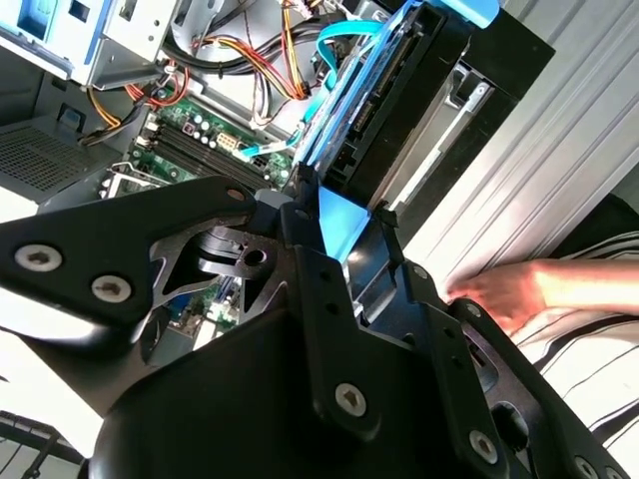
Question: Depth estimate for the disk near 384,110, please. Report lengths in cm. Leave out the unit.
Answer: 14.4

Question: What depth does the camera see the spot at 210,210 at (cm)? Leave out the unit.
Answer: 9.8

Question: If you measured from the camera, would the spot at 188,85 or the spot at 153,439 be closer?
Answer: spot at 153,439

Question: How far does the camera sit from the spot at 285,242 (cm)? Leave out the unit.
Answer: 10.5

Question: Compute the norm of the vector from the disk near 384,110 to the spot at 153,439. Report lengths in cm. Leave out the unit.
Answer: 12.6

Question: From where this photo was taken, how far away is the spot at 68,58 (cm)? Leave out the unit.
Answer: 25.6

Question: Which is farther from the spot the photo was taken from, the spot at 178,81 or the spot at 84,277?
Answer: spot at 178,81

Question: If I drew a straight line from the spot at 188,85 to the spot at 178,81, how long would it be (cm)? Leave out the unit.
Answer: 1.1

